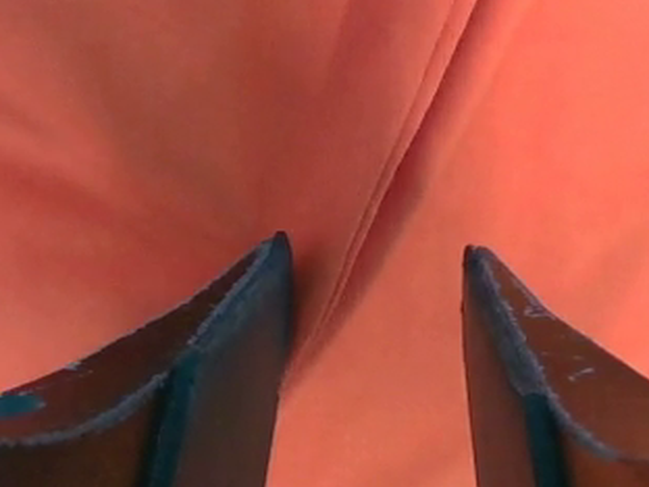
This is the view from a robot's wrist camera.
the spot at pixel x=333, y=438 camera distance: 20 cm
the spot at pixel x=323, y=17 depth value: 16 cm
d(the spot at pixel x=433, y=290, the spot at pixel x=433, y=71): 5 cm
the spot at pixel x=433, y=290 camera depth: 19 cm
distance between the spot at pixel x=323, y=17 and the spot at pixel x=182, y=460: 10 cm
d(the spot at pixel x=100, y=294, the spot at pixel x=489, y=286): 8 cm
